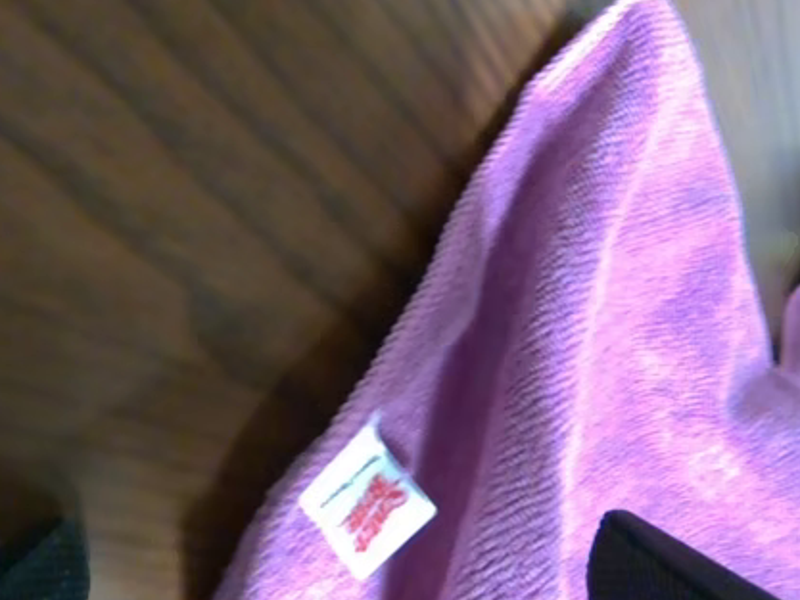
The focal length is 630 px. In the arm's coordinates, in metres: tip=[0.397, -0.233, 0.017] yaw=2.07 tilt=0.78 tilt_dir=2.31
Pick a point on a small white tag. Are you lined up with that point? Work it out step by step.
Small white tag: pixel (365, 503)
Going straight down, the gripper lands at: (214, 473)
Offset right in the image ≈ 0.030 m
Offset up in the image ≈ -0.014 m
Image right, in the arm's axes = (cos(yaw), sin(yaw)) = (cos(2.07), sin(2.07)) = (-0.479, 0.878)
Image up, in the arm's axes = (-sin(yaw), cos(yaw)) = (-0.878, -0.479)
Move = offset right × image right + offset up × image up = 0.030 × (-0.479, 0.878) + (-0.014) × (-0.878, -0.479) = (-0.002, 0.033) m
Target = tip + move = (0.397, -0.233) + (-0.002, 0.033) = (0.395, -0.200) m
Distance to move = √((-0.002)² + 0.033²) = 0.033 m
Lined up (within 0.02 m)? 0.033 ≥ 0.02, so no
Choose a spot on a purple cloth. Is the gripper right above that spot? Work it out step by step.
Purple cloth: pixel (574, 382)
Going straight down, the gripper lands at: (214, 473)
Offset right in the image ≈ 0.075 m
Offset up in the image ≈ 0.007 m
Image right, in the arm's axes = (cos(yaw), sin(yaw)) = (cos(2.07), sin(2.07)) = (-0.479, 0.878)
Image up, in the arm's axes = (-sin(yaw), cos(yaw)) = (-0.878, -0.479)
Move = offset right × image right + offset up × image up = 0.075 × (-0.479, 0.878) + 0.007 × (-0.878, -0.479) = (-0.042, 0.062) m
Target = tip + move = (0.397, -0.233) + (-0.042, 0.062) = (0.355, -0.171) m
Distance to move = √((-0.042)² + 0.062²) = 0.075 m
Lined up (within 0.02 m)? 0.075 ≥ 0.02, so no
